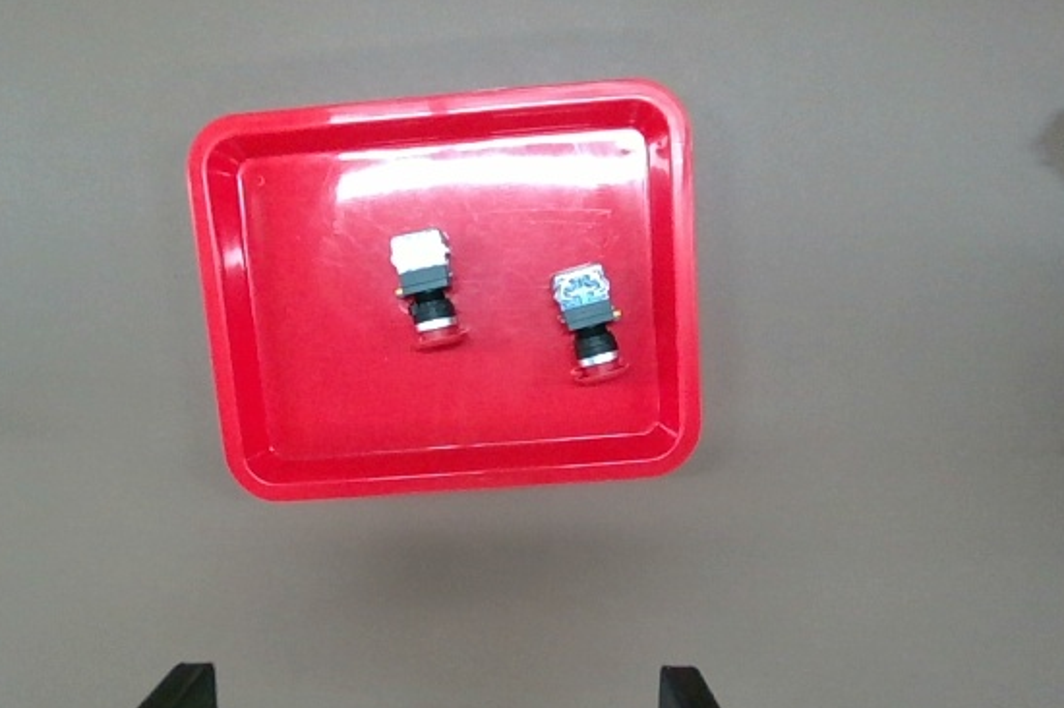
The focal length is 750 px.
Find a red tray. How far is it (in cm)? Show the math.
Position in the image: (540, 178)
Edge pixels: (205, 309), (694, 274)
Size in the image = √((694 - 205)² + (309 - 274)²) = 490 px
Physical size ≈ 33.6 cm
Depth = focal length · physical size / size in the image = 750 · 33.6 / 490 = 51.4 cm
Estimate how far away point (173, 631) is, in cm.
59.4
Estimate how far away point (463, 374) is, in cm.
54.9
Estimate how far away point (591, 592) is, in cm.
57.9
